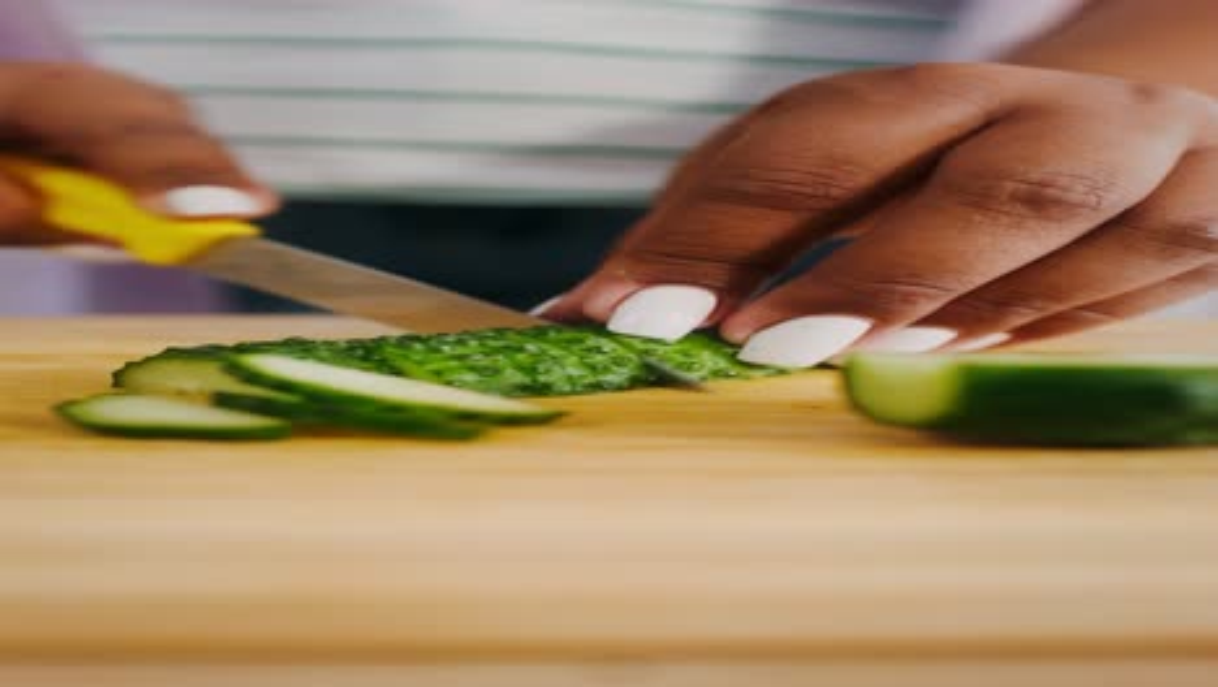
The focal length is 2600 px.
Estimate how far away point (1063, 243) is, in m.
0.396
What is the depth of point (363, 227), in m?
0.529
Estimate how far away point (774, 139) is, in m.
0.397
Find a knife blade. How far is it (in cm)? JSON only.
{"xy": [350, 287], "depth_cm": 39.9}
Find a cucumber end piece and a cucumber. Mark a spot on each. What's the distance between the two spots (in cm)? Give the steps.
Cucumber end piece: at (381, 391), depth: about 33.4 cm
Cucumber: at (506, 357), depth: about 35.5 cm
Gap across the image: about 1.6 cm
Depth gap = 35.5 - 33.4 = 2.1 cm
Total distance = sqrt(gap across the image^2 + depth gap^2) = sqrt(1.6^2 + 2.1^2) = 2.6 cm
